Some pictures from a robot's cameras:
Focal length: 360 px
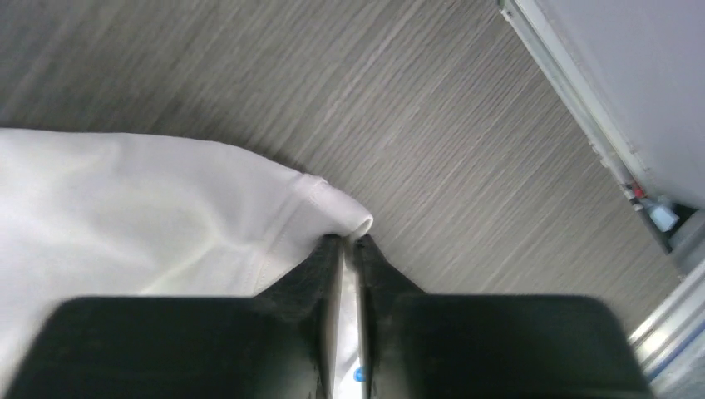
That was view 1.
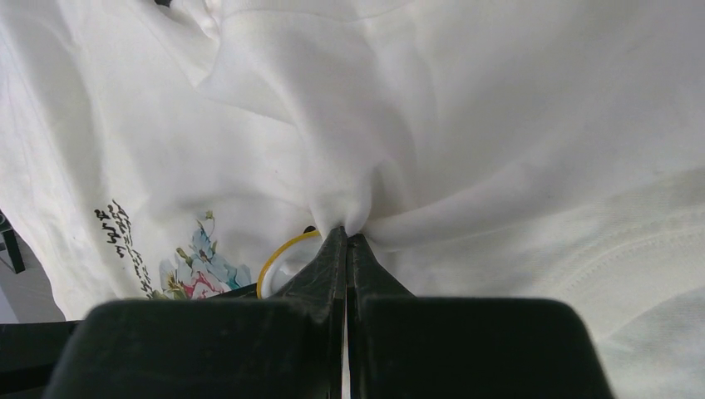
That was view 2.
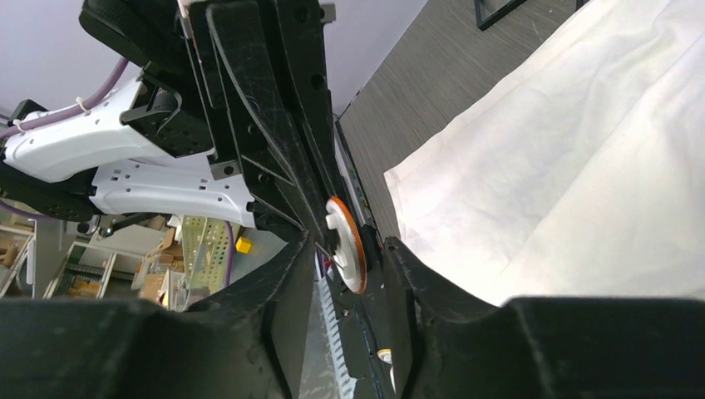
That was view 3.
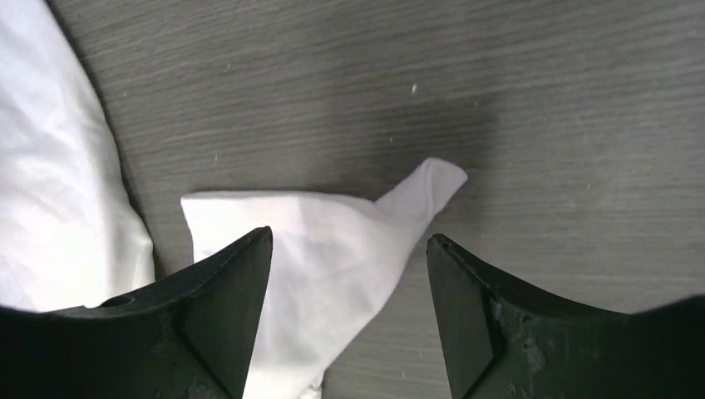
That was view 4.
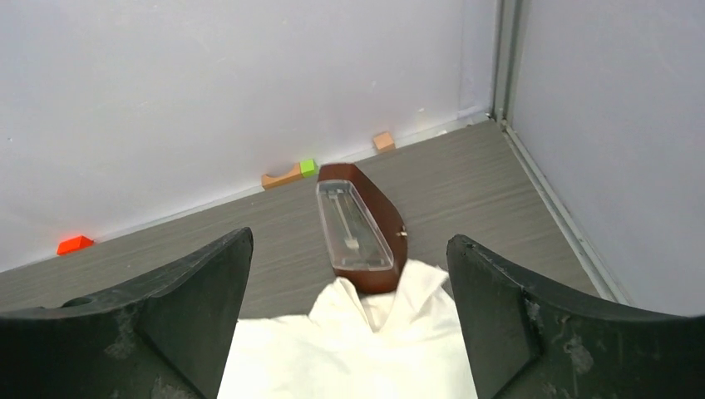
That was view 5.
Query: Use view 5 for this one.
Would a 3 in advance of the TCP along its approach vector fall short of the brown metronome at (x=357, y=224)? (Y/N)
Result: Y.
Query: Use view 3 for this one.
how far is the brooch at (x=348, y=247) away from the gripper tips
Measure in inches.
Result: 0.1 in.
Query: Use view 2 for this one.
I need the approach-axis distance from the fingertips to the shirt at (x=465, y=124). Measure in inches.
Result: 0.7 in.
